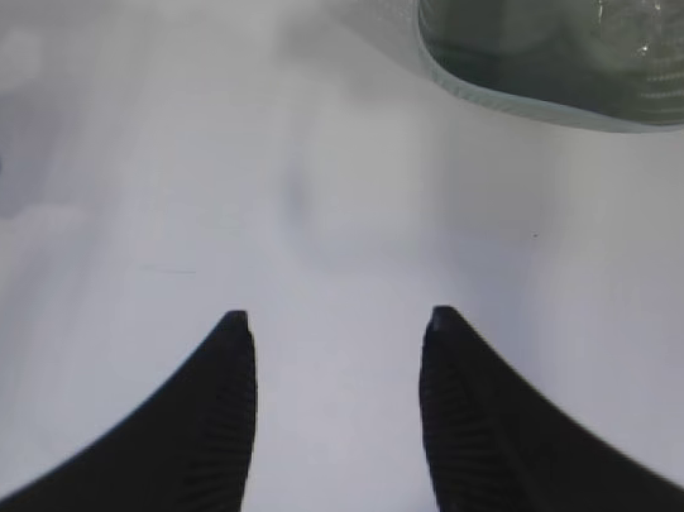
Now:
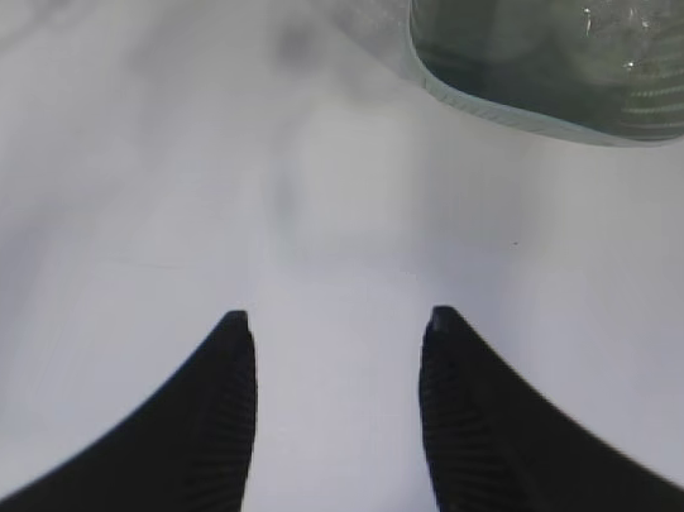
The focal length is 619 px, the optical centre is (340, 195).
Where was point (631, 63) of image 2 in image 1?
[645, 48]
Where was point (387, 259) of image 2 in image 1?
[406, 256]
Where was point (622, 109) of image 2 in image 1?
[639, 94]
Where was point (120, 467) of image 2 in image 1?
on the gripper
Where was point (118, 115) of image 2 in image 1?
[134, 124]
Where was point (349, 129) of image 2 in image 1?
[363, 127]
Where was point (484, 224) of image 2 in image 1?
[503, 217]
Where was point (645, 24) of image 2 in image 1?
[658, 7]
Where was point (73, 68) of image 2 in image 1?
[89, 80]
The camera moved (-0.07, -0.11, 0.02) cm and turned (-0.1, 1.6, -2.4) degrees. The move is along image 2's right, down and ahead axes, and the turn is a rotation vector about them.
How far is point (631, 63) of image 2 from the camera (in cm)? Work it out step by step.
Match in image 1: (645, 48)
Lens distortion: small
Without the rotation = (645, 48) rotated by (0.1, -1.6, 2.4) degrees = (630, 61)
Shift in y = 61 − 63 = -2 px, too small to triangulate
Depth ≈ 36.0 cm
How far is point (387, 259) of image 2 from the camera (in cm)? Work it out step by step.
Match in image 1: (406, 256)
Lens distortion: small
Without the rotation = (406, 256) rotated by (0.1, -1.6, 2.4) degrees = (386, 257)
Shift in y = 257 − 259 = -2 px, too small to triangulate
Depth ≈ 37.0 cm
